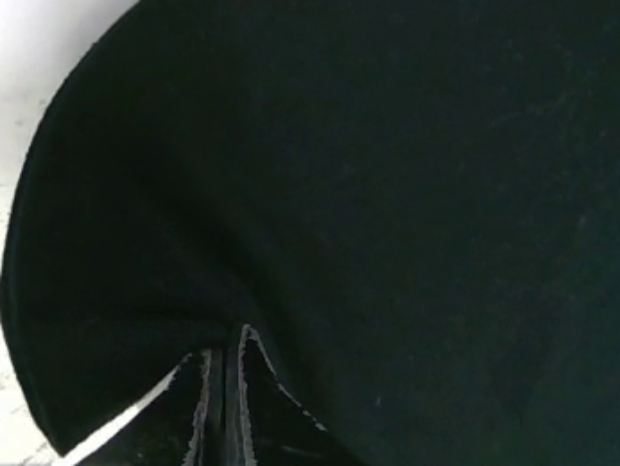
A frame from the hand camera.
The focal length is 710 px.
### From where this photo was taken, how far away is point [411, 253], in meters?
0.210 m.

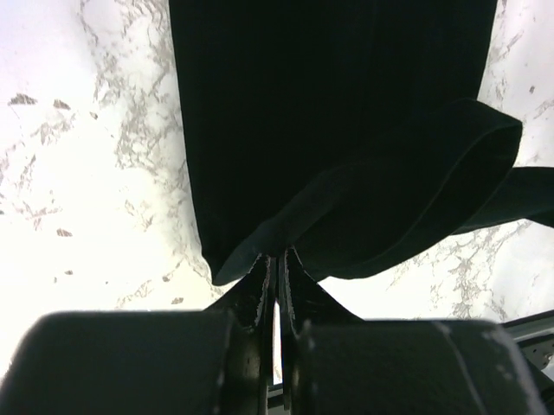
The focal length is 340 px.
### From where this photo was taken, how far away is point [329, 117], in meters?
0.261 m.

